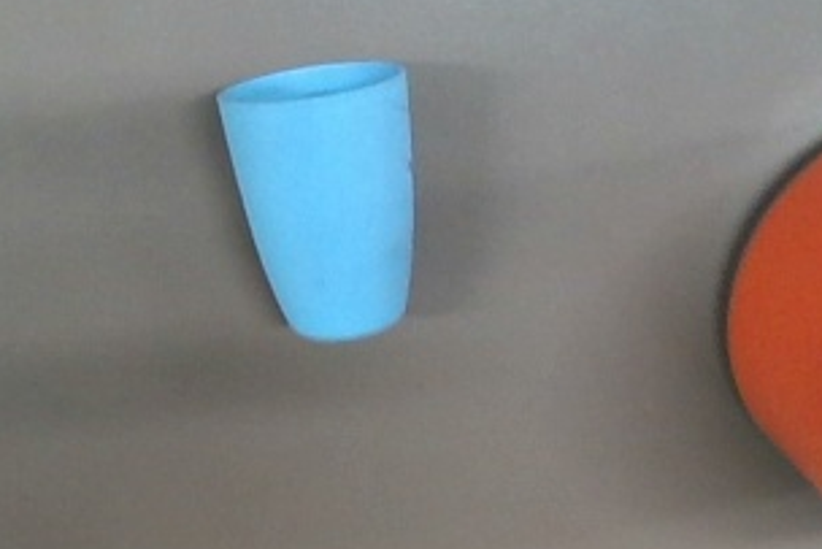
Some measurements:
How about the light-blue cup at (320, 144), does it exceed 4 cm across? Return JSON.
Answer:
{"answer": true}
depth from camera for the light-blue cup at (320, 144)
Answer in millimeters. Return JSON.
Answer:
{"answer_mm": 406}
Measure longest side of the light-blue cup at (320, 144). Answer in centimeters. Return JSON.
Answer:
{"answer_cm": 11.9}
